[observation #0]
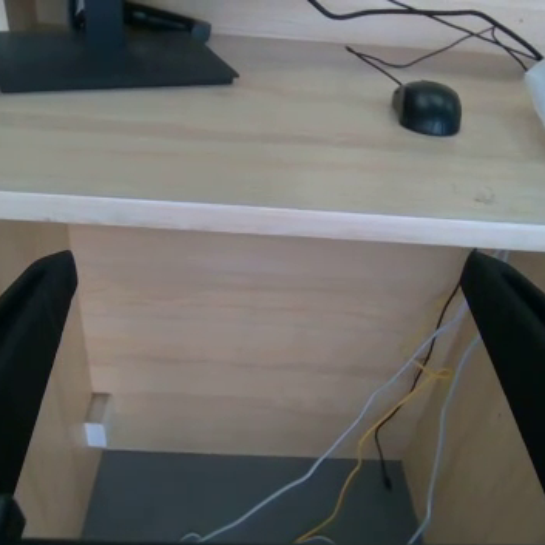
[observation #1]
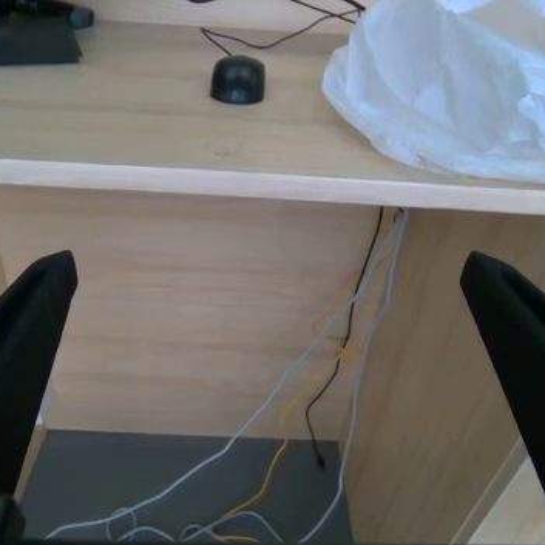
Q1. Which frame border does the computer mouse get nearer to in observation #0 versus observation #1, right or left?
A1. Right.

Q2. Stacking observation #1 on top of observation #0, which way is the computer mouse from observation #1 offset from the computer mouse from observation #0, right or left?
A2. Left.

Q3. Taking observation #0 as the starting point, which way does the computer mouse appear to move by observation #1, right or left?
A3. Left.

